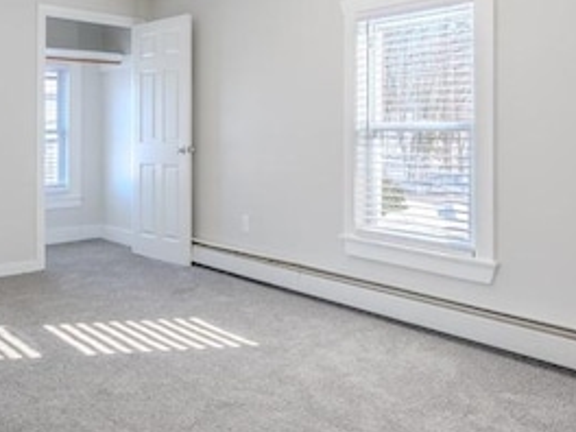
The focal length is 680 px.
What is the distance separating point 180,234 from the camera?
19.0 ft

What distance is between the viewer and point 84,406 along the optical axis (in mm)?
2807

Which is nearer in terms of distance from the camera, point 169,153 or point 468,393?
point 468,393

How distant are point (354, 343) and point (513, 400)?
1.00m

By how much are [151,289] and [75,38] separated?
10.3 feet

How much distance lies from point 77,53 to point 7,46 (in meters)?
1.40

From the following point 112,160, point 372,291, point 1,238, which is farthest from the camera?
point 112,160

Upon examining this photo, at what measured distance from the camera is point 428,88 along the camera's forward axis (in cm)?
383

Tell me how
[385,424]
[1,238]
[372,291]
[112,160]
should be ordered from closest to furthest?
[385,424], [372,291], [1,238], [112,160]

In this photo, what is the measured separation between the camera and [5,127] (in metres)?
5.43

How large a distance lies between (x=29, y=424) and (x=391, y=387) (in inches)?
57.4

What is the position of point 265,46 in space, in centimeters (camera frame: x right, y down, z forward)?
(-16, -125, 499)

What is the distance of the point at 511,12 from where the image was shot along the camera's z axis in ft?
10.9

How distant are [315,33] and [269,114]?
0.73 m

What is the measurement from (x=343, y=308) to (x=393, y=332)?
1.90 feet

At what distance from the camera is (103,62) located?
7086 millimetres

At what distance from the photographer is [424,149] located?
388cm

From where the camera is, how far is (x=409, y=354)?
3.43 meters

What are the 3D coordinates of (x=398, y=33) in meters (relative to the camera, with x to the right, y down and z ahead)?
(0.67, -1.10, 4.01)

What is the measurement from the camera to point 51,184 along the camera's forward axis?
23.8 ft

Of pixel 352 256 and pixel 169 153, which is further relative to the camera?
pixel 169 153

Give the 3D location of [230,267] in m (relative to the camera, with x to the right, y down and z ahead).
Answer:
(-0.44, 0.39, 5.37)
